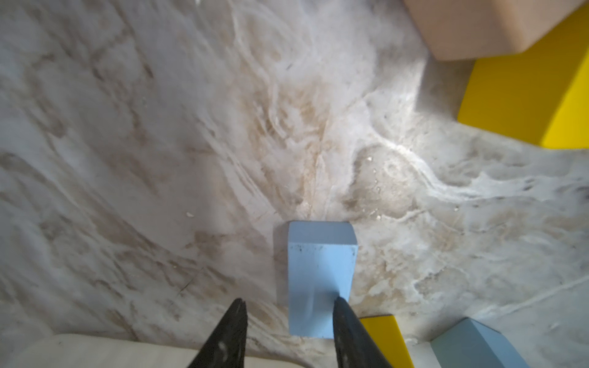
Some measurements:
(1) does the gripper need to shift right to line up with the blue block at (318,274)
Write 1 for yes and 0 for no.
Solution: 1
